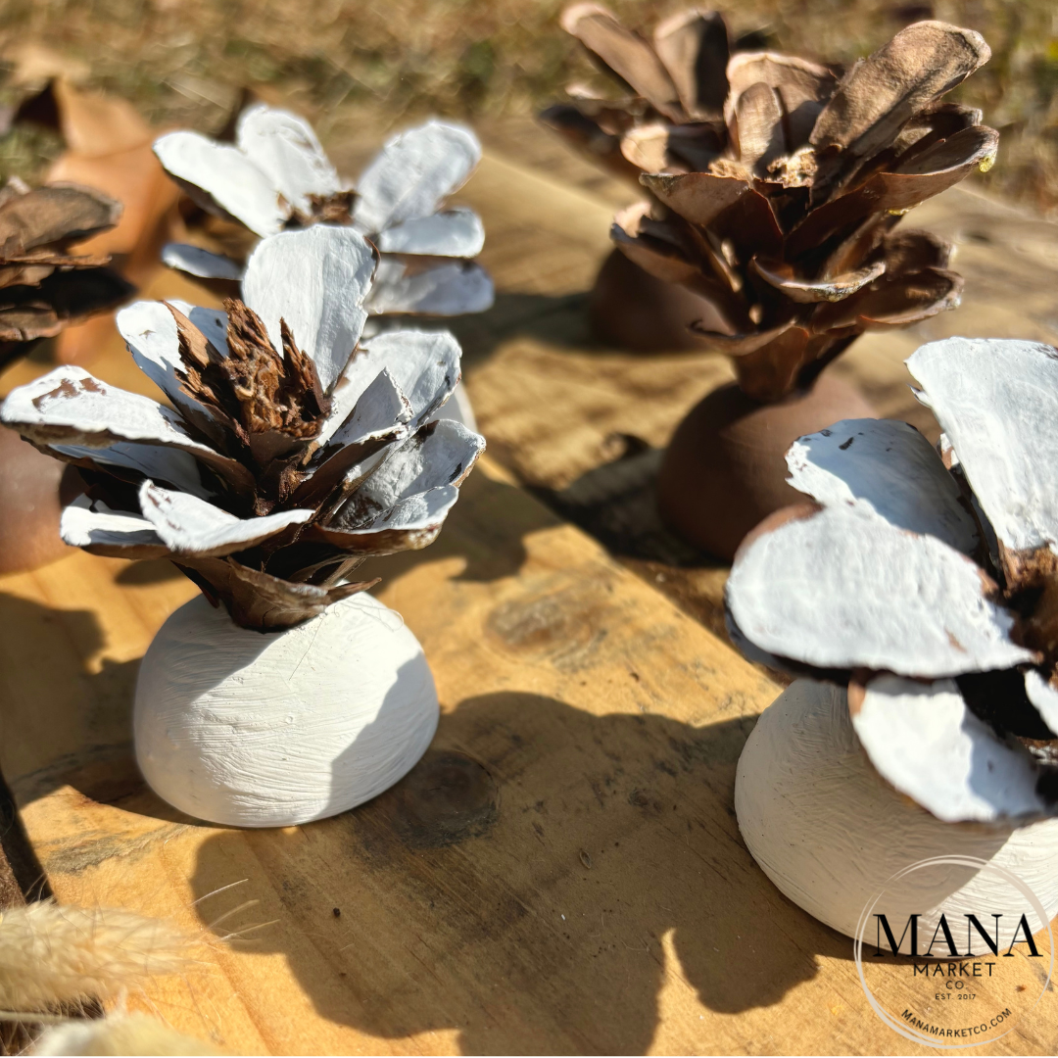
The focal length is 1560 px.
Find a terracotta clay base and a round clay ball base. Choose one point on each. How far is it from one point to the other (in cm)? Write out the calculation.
Terracotta clay base: pixel (742, 460), depth: about 26.5 cm
Round clay ball base: pixel (280, 712), depth: about 21.6 cm
Offset across the image: about 7.9 cm
Depth offset = 26.5 - 21.6 = 4.9 cm
Straight-line distance = sqrt(offset across the image^2 + depth offset^2) = sqrt(7.9^2 + 4.9^2) = 9.3 cm
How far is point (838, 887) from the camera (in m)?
0.206
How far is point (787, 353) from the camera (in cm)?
25.3
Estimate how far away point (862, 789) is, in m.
0.201
